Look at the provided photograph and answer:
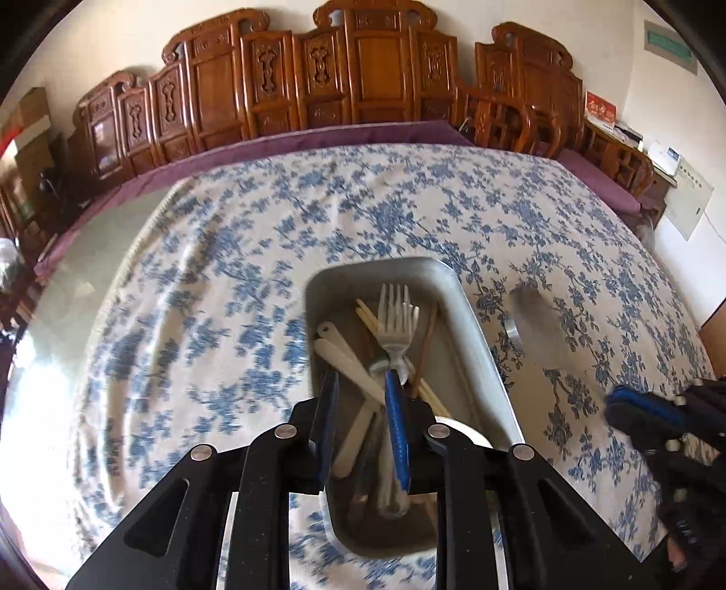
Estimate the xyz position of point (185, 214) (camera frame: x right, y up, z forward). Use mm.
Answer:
(-309, 164, 396)

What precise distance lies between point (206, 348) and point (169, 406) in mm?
70

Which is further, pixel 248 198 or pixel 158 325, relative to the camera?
pixel 248 198

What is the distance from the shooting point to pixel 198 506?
4.7 centimetres

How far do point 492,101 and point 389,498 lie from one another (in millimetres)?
1064

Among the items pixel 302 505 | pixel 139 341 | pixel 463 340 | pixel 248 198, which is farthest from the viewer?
pixel 248 198

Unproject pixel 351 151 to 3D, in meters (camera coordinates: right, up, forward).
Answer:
(-0.022, 0.323, 0.510)

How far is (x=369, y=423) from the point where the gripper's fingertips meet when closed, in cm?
8.1

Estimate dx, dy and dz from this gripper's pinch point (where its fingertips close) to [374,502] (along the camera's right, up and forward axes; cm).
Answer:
(0.9, -10.1, 3.2)

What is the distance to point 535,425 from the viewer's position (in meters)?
0.188

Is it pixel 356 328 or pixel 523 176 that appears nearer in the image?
pixel 356 328

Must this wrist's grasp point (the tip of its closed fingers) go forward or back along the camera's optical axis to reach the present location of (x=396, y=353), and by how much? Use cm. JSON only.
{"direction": "forward", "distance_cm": 9.2}

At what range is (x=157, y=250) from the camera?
343 millimetres

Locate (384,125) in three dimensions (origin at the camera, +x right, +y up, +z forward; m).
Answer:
(0.089, 0.748, 0.956)

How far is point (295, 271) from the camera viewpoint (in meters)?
0.299

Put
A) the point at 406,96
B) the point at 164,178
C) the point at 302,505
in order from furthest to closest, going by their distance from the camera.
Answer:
the point at 406,96
the point at 164,178
the point at 302,505

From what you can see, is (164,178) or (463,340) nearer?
(463,340)

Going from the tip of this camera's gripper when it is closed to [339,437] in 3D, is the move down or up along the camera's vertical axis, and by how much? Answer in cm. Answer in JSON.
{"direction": "down", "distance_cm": 6.1}

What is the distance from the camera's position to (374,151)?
0.507 m

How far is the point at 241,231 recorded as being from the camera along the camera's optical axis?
35.3 cm

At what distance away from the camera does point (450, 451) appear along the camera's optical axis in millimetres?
70

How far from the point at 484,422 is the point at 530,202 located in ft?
1.303

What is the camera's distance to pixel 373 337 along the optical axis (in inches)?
9.46

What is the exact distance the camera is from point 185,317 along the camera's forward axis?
264 mm

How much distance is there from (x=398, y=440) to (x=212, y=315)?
0.252 metres

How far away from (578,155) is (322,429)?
1.642 metres

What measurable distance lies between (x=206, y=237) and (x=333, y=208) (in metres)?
0.189
